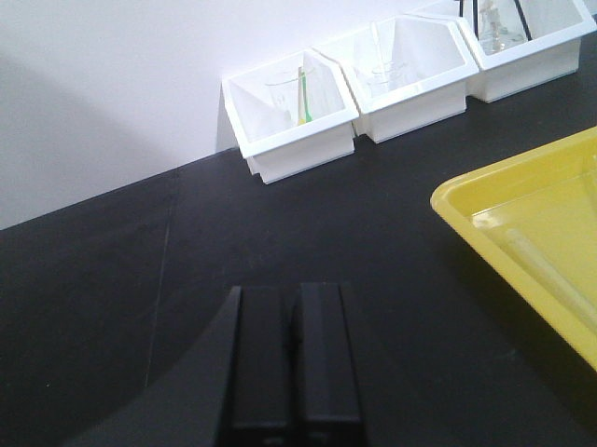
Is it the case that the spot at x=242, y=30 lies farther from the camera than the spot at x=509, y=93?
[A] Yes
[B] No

A

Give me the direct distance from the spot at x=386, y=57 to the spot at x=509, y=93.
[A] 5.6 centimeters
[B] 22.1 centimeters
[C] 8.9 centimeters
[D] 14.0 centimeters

B

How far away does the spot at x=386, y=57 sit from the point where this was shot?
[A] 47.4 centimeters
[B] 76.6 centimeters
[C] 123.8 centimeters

B

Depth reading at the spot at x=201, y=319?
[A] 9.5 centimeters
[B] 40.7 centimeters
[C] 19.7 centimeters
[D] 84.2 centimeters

B

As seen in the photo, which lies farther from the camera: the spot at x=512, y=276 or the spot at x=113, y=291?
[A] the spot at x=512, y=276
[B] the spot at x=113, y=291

B

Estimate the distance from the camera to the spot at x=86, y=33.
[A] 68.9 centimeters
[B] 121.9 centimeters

A

